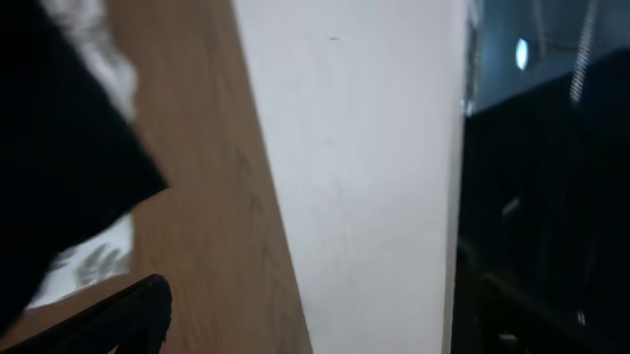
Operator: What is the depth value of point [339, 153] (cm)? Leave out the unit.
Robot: 62.7
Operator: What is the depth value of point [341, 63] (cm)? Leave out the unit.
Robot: 54.5
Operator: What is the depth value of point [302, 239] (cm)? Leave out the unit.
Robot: 75.6
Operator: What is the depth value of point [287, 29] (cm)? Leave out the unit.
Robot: 53.9
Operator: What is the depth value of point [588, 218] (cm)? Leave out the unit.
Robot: 59.4
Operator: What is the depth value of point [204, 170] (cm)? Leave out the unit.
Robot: 47.1
